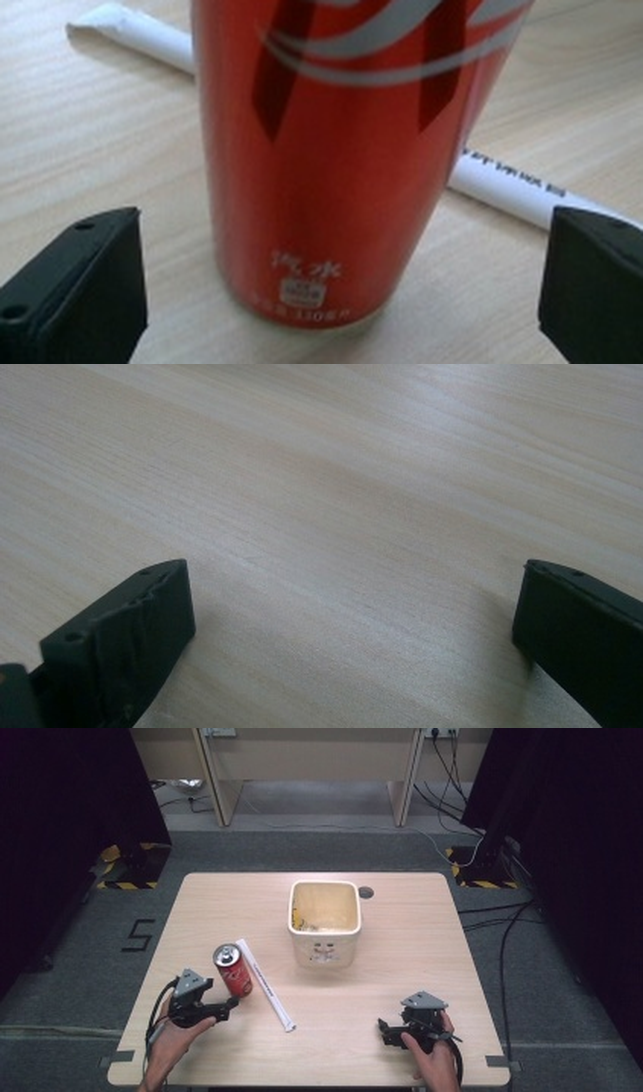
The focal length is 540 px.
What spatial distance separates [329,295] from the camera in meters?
0.131

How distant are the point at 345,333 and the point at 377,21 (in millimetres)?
102

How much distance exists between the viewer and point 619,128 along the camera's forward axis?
21.6cm

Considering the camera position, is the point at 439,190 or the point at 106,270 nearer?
the point at 106,270

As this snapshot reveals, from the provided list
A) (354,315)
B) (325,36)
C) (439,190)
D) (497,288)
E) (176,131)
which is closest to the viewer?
(325,36)

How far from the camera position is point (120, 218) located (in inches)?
3.46

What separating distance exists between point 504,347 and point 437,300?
23mm

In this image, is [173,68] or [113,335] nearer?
[113,335]

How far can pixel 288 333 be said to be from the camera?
15.1cm

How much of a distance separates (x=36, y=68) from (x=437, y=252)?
16.3 cm

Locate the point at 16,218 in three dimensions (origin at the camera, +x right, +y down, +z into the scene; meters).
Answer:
(-0.095, 0.011, 0.164)

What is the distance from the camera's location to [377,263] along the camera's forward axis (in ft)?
0.408

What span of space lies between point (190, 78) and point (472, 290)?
12.9 centimetres

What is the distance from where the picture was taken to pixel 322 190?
100 mm

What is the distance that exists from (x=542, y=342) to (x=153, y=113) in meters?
0.149

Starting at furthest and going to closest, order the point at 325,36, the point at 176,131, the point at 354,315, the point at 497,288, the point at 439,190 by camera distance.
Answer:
the point at 176,131 > the point at 497,288 > the point at 354,315 > the point at 439,190 > the point at 325,36

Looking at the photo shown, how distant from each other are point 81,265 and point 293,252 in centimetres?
5.1

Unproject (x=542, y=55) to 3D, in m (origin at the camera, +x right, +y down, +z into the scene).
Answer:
(0.095, -0.054, 0.238)

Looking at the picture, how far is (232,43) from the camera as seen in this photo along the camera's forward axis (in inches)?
3.30

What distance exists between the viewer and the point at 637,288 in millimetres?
74

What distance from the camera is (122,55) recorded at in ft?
0.697

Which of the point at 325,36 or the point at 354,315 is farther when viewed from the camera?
the point at 354,315

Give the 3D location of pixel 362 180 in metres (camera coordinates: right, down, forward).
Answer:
(0.007, 0.000, 0.098)
